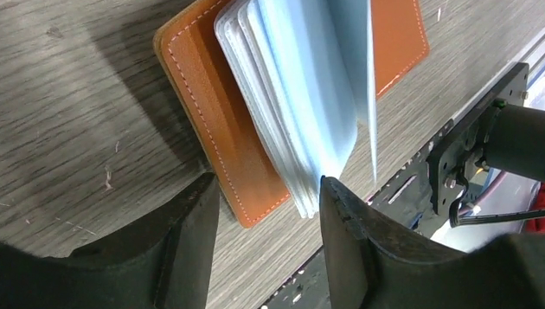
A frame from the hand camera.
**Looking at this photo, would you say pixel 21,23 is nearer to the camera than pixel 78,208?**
yes

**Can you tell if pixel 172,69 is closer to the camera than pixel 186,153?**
yes

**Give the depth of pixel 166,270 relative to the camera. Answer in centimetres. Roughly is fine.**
About 8 cm.

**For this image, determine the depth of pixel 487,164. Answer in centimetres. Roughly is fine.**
It's 35 cm away.

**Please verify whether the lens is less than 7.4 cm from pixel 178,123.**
no

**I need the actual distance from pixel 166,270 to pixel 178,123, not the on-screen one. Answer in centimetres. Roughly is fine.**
About 7 cm, straight-line.

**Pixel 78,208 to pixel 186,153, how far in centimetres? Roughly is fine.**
Estimated: 4 cm.

